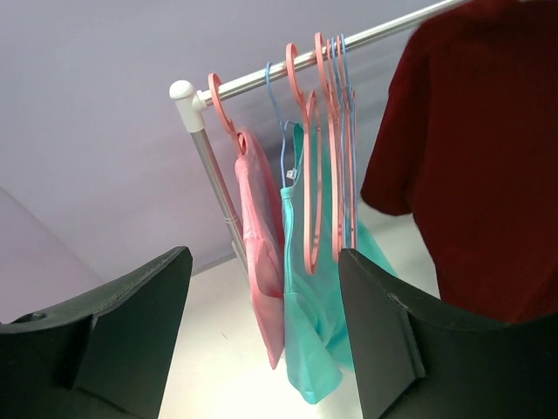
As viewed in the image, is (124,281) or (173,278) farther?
(173,278)

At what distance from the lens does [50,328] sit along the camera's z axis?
6.0 cm

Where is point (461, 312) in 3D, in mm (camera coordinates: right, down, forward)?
(43, 23, 78)

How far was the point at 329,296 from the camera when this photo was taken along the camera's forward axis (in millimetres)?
574

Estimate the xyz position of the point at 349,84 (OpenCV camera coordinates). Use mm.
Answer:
(101, -180, 470)

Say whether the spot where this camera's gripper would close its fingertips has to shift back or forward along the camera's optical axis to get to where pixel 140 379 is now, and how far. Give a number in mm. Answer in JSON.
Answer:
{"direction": "back", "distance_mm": 52}

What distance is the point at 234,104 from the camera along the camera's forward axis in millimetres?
622

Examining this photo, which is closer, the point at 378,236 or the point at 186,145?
the point at 186,145

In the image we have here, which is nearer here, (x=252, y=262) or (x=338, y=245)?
(x=252, y=262)

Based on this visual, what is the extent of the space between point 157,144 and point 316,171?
13.22 inches

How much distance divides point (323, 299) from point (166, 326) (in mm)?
459

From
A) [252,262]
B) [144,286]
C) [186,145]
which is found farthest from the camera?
[186,145]

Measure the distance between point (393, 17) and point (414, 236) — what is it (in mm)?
449

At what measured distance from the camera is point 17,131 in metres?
0.557

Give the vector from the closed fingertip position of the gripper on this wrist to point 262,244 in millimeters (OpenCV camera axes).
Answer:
(-9, 17, 237)

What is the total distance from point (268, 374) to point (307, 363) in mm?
262

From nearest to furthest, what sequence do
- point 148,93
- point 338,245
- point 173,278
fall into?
point 173,278, point 338,245, point 148,93

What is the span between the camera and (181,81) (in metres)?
0.408

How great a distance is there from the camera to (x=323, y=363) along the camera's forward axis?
1.381ft

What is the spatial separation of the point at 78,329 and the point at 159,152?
0.637 metres

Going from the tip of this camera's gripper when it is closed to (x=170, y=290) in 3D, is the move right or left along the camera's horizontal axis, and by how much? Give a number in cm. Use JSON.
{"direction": "left", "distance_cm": 3.3}

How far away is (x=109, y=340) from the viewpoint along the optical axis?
0.080 meters

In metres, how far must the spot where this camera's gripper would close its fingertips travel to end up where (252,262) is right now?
0.221

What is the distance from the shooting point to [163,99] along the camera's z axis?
601 millimetres

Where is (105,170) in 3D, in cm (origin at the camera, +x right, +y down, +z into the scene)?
(-32.6, -8.4, 64.7)

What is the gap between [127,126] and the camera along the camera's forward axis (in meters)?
0.609

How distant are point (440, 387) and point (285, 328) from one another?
36.5cm
